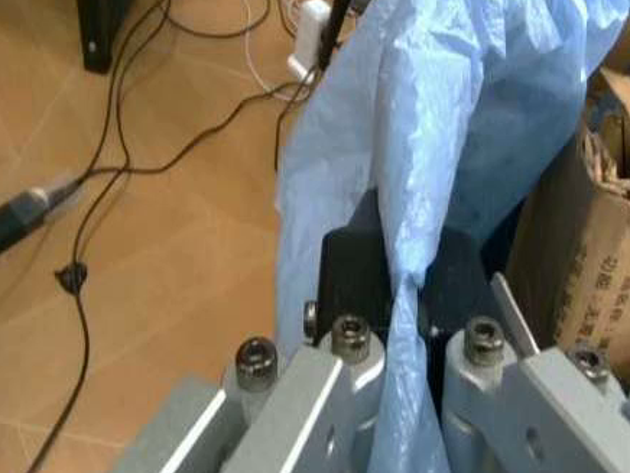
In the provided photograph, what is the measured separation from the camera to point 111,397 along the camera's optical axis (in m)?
0.793

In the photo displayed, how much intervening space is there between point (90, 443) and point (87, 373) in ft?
0.297

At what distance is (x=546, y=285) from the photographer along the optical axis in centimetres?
12.8

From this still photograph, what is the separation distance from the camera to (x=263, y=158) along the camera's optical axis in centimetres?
112.1

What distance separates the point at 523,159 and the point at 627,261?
0.112 feet

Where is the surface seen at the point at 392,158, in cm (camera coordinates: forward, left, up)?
(9.7, -1.6, 1.2)

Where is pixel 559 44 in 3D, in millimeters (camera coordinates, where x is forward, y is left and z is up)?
(108, -59, 35)

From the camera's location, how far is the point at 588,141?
0.386 feet

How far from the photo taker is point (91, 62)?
3.668ft

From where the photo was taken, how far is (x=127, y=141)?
1.059 m

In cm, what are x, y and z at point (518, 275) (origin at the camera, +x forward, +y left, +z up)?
(14.8, -6.6, -1.0)

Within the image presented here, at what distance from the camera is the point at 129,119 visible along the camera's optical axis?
109.2 centimetres

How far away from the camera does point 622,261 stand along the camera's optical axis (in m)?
0.110

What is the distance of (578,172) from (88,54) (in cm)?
118.6

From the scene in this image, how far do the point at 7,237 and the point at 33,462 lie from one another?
31.3 cm

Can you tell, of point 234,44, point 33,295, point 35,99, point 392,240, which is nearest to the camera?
point 392,240

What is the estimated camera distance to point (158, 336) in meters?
0.859

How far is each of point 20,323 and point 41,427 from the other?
15.0 centimetres

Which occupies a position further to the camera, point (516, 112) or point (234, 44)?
point (234, 44)

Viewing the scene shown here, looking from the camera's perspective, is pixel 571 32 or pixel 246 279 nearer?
pixel 571 32

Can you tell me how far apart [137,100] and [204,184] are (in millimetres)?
246

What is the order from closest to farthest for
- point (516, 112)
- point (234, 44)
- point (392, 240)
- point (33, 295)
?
point (392, 240) < point (516, 112) < point (33, 295) < point (234, 44)
